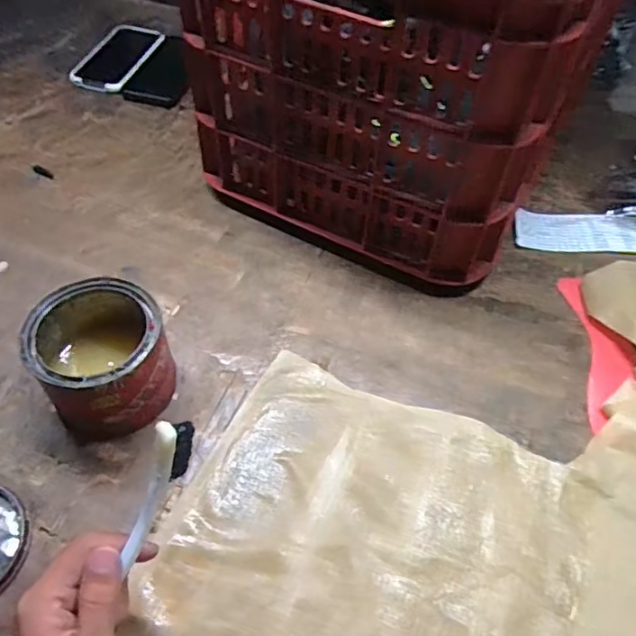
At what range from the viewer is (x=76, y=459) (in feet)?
1.514

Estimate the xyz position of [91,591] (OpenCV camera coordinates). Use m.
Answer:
(-0.132, 0.160, 0.330)

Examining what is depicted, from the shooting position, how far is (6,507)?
43.2 centimetres

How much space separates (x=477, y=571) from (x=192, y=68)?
499 mm

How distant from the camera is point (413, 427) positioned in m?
0.495

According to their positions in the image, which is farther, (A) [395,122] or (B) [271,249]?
(B) [271,249]

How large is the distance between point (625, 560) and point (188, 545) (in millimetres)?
328

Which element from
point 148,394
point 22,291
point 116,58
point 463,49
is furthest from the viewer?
point 116,58

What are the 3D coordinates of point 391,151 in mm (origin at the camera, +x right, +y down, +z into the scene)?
(66, -149, 507)

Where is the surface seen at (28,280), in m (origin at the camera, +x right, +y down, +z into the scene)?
(-0.300, -0.039, 0.586)

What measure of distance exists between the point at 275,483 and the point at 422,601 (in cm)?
14.1

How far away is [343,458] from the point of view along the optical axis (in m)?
0.470

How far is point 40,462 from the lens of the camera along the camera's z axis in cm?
45.9

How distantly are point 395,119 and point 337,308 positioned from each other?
0.621 feet

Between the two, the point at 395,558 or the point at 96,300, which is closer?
the point at 395,558

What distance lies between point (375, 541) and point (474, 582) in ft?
0.252

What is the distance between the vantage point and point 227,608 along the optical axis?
1.313 ft

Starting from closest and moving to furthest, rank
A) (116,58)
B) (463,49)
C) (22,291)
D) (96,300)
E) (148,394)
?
(463,49) → (148,394) → (96,300) → (22,291) → (116,58)

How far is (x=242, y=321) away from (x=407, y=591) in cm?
27.9

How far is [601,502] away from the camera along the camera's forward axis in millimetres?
448

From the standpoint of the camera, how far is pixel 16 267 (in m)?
0.585

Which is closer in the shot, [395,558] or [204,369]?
[395,558]

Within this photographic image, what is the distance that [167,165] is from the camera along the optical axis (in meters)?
0.682
